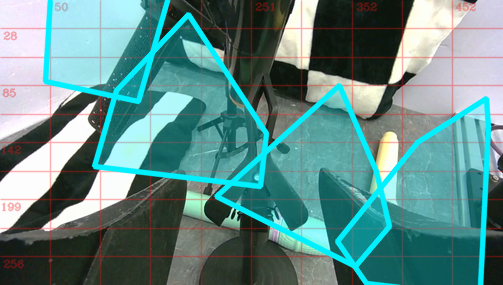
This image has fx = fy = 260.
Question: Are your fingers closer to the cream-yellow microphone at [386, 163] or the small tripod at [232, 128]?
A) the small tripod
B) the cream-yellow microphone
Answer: A

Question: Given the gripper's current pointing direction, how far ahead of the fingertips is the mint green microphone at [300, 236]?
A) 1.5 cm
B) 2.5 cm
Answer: B

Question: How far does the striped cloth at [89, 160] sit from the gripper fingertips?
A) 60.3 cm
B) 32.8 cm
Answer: B

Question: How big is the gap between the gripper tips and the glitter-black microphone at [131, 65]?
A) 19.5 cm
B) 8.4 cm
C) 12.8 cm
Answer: A

